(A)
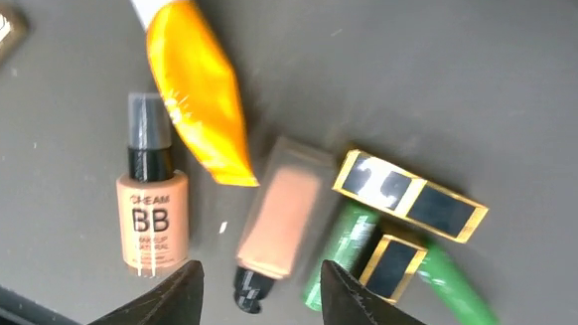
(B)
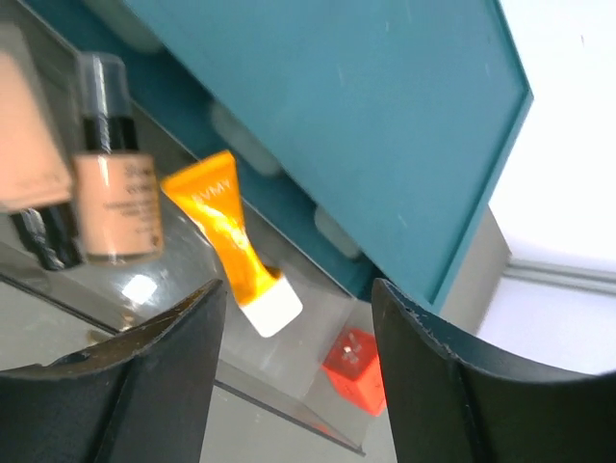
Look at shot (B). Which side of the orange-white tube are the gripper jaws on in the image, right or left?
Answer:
Right
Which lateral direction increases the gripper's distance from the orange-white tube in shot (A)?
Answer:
Right
